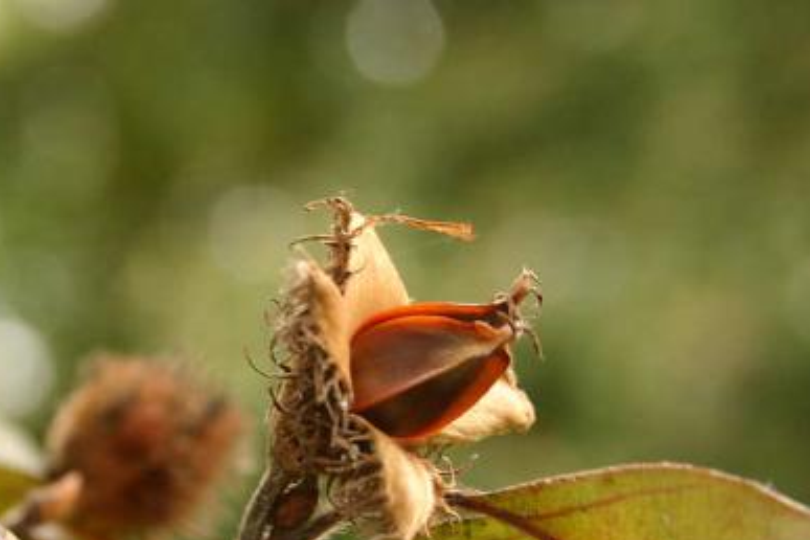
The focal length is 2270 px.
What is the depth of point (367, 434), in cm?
17.9
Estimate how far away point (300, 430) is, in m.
0.183
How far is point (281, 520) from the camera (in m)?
0.184
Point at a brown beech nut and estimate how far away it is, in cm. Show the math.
Pixel: (432, 361)
Opposite edges: (352, 409), (538, 298)
Span in the image = sqrt((538 - 352)^2 + (409 - 298)^2) = 217 px
Actual span ≈ 1.7 cm
Distance from the camera = focal length * actual span / span in the image = 2270 * 1.7 / 217 = 17.8 cm
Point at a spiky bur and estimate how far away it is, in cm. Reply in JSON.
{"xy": [331, 384], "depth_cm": 17.9}
